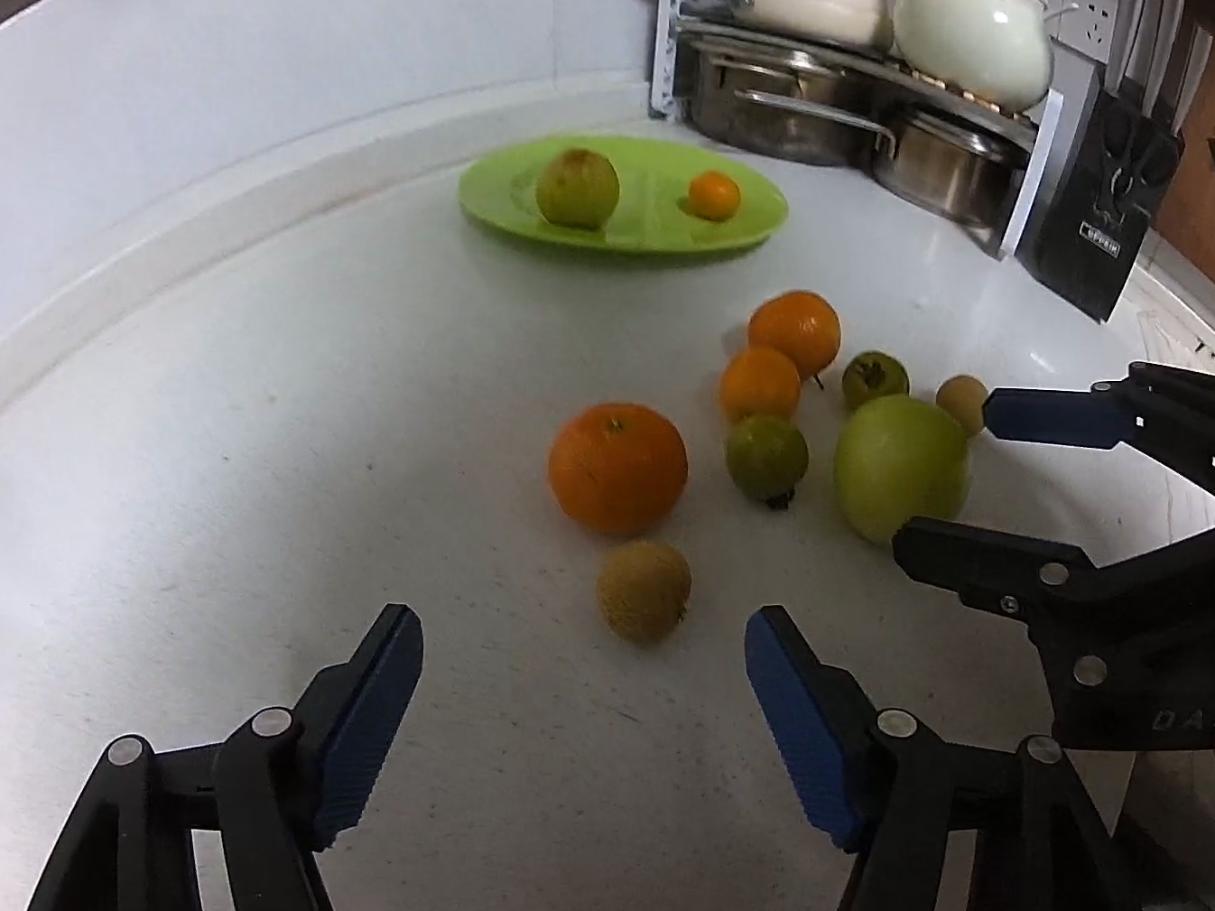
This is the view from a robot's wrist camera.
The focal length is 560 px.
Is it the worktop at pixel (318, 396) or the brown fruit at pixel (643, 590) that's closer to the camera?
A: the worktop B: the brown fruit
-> B
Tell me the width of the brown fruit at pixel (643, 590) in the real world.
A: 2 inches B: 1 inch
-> B
